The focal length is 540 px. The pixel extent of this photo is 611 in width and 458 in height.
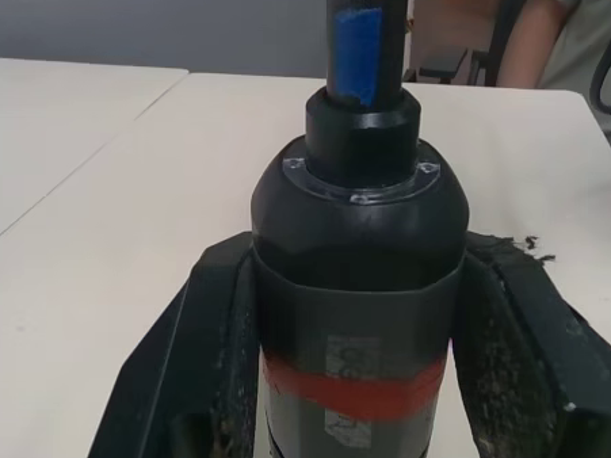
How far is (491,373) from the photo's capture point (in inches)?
2.93

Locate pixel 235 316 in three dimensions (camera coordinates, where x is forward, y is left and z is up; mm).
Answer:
(70, 9, -11)

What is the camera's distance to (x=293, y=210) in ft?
0.240

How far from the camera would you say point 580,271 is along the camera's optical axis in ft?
0.939

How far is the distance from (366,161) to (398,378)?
0.109 ft

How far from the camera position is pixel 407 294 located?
73 mm

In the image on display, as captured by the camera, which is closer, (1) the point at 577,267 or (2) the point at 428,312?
(2) the point at 428,312

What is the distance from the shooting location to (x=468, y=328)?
8.2 cm

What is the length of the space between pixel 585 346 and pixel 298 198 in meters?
0.040

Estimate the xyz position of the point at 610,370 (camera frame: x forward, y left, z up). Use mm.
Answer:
(62, -35, -16)

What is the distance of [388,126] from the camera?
0.227ft

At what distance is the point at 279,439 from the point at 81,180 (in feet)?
1.059

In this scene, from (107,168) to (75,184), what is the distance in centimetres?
2.7

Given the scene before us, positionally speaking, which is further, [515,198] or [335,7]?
[515,198]

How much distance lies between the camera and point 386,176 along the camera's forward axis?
72mm

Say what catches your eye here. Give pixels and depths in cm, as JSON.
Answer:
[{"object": "narrow nose", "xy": [362, 49], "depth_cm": 6.6}]

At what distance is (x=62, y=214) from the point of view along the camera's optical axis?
34.0 cm

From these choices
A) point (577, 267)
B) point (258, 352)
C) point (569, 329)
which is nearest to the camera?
point (569, 329)
